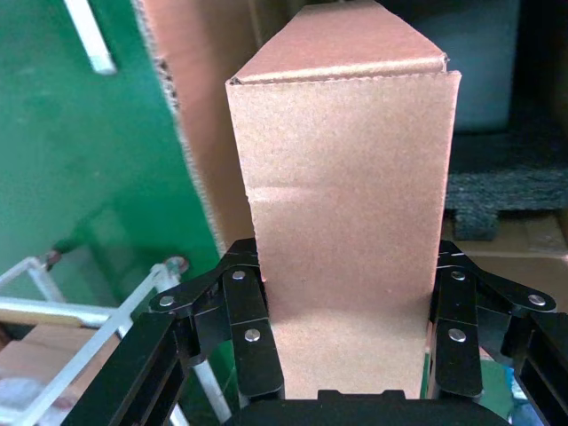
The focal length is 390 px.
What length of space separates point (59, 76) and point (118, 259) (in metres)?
0.822

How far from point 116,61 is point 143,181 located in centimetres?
43.0

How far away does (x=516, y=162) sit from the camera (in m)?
0.337

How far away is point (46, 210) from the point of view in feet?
5.645

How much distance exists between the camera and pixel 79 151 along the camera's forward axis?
57.18 inches

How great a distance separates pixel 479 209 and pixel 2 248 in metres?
2.310

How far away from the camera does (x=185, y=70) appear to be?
248mm

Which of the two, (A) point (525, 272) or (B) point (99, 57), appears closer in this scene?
(A) point (525, 272)

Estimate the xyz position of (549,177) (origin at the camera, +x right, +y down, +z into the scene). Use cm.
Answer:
(23.0, -3.0, 31.7)

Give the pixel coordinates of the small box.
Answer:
[344, 204]

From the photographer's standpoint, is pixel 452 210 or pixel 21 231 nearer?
pixel 452 210

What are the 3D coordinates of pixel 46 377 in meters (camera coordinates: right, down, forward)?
(-0.654, 0.456, 1.098)

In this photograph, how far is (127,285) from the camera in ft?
6.203

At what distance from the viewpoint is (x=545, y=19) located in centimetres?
42.5

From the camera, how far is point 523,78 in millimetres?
492

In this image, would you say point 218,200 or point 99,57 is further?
point 99,57

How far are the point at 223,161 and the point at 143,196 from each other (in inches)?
50.89

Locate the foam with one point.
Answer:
(513, 173)

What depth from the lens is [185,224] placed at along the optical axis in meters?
1.512
